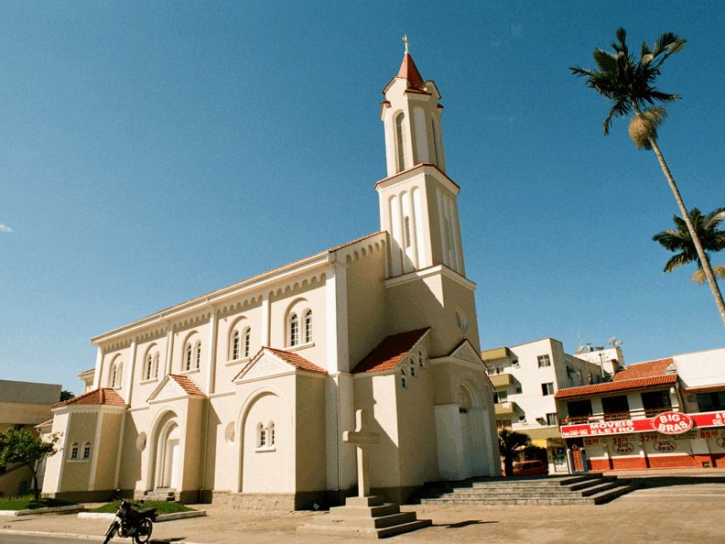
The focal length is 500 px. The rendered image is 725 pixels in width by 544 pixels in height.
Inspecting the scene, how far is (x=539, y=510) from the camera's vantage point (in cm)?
1499

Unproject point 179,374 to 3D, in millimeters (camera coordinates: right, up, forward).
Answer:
(-10139, -5671, 27235)

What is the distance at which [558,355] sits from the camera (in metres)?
48.0

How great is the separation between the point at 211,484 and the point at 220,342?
6.93m

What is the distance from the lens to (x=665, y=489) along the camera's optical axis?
18862 mm

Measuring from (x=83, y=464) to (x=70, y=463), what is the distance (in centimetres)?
71

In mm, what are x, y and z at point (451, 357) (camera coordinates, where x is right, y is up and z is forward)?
(3854, -3716, 21475)

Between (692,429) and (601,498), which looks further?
(692,429)

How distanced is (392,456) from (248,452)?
615cm

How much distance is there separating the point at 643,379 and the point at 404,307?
2654 cm

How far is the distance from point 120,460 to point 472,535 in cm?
2381

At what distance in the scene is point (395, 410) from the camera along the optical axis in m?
18.9

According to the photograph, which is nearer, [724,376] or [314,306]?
[314,306]

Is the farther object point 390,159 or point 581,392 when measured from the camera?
point 581,392

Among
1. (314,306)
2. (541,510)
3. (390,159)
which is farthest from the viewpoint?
(390,159)

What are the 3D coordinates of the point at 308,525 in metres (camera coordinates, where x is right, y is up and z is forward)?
(-1.49, -7.02, 13.64)

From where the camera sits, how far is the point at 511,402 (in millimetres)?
48082

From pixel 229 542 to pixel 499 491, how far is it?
961cm

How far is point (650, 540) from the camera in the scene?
9.87 meters

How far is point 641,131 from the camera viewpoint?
21.3 m

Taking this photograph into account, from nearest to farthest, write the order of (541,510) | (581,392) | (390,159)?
(541,510) < (390,159) < (581,392)

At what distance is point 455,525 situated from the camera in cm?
1332

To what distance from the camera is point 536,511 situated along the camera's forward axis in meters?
14.9
